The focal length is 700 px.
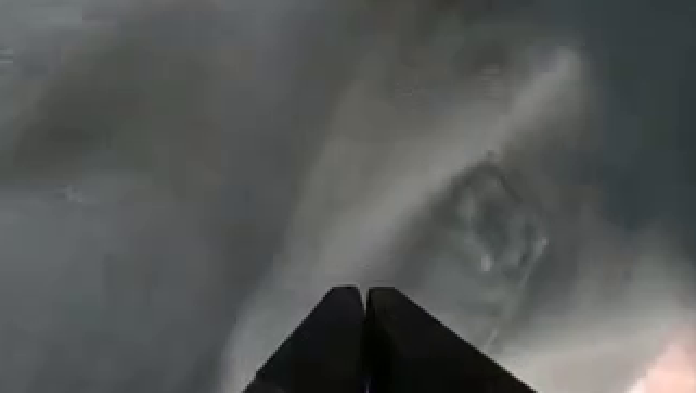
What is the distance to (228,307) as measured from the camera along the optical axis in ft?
0.393

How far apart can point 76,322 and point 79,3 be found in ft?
0.164

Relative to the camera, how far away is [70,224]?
10.9 cm

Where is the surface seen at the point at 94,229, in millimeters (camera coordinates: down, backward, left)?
(5, -110, 41)

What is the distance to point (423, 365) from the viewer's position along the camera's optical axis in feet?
0.255

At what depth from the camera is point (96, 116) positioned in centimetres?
11.1

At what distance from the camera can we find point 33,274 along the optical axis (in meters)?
0.106

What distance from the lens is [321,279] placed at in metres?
0.127

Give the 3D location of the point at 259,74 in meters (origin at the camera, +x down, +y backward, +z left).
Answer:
(-0.021, -0.122, 0.016)

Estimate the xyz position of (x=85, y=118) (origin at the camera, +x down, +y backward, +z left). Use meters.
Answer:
(-0.012, -0.110, 0.042)

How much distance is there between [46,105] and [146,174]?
19 millimetres

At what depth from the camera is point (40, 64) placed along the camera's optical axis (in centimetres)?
10.4

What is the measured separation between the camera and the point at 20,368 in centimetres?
10.4

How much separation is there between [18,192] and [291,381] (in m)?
0.059

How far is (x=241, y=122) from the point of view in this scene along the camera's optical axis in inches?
4.76

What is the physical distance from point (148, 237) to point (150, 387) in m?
0.025
